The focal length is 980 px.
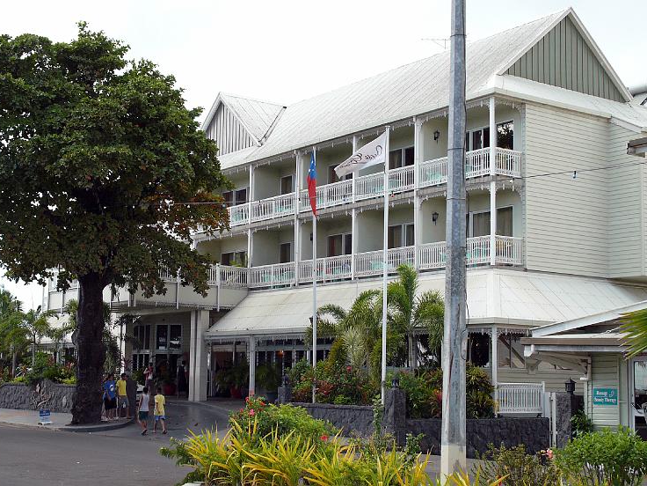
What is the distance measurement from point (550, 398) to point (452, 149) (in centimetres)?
1540

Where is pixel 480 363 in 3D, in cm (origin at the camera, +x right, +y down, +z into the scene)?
(490, 374, 3051)

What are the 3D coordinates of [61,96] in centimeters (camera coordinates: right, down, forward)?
(-771, -432, 2885)

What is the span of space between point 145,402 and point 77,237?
5428 millimetres

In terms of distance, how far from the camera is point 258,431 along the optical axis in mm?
15470

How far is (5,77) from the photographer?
2740cm

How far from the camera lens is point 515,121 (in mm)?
31307

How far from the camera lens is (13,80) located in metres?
27.5

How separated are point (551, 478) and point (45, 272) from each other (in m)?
23.0

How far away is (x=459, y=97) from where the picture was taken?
13162 mm

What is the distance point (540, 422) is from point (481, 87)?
10887mm

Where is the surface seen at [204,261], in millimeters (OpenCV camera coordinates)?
(-4012, 607, 32941)

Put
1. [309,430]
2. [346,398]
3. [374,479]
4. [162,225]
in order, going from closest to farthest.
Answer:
[374,479]
[309,430]
[346,398]
[162,225]

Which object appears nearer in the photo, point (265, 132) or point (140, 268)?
point (140, 268)

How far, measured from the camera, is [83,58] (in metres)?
29.7

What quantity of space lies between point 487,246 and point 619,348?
38.2 ft

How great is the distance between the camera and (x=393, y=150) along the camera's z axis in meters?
36.2

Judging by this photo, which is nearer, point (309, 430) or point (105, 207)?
point (309, 430)

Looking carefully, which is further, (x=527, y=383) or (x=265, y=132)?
(x=265, y=132)

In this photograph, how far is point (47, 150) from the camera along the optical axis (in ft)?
90.8

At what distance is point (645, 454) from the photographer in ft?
40.0

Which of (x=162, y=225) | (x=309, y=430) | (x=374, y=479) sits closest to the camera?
(x=374, y=479)

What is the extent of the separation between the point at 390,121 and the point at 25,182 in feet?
40.5
